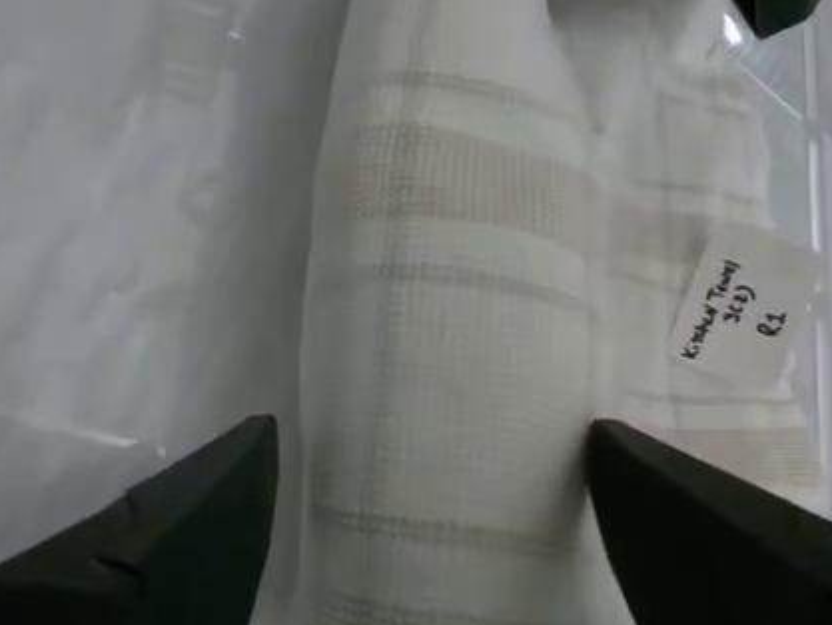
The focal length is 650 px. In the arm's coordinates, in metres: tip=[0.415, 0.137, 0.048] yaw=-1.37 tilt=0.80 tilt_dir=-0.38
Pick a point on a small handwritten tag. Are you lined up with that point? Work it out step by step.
Small handwritten tag: pixel (741, 308)
Spot straight below the gripper: (440, 437)
Offset right in the picture ≈ 0.134 m
Offset up in the picture ≈ 0.050 m
Picture right, in the arm's axes = (cos(yaw), sin(yaw)) = (cos(-1.37), sin(-1.37)) = (0.199, -0.980)
Picture up, in the arm's axes = (-sin(yaw), cos(yaw)) = (0.980, 0.199)
Move = offset right × picture right + offset up × picture up = 0.134 × (0.199, -0.980) + 0.050 × (0.980, 0.199) = (0.076, -0.121) m
Goal = tip + move = (0.415, 0.137) + (0.076, -0.121) = (0.491, 0.016) m
Length of the move = √(0.076² + (-0.121)²) = 0.143 m
Lined up (within 0.02 m)? 0.143 ≥ 0.02, so no
